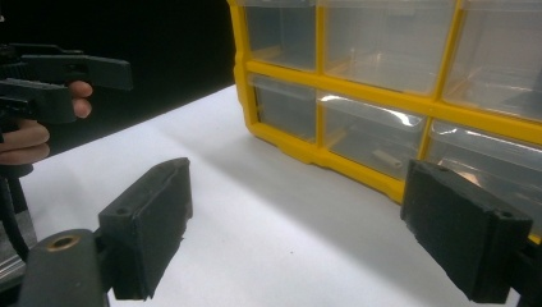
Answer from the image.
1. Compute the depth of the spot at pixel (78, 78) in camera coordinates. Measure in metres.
0.247
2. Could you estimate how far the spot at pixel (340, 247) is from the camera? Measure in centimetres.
26.2
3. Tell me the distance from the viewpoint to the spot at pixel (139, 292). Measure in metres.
0.067
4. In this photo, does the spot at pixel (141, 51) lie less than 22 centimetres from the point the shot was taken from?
No.
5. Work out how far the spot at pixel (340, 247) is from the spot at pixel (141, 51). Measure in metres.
0.453
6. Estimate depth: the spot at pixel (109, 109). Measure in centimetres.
48.2
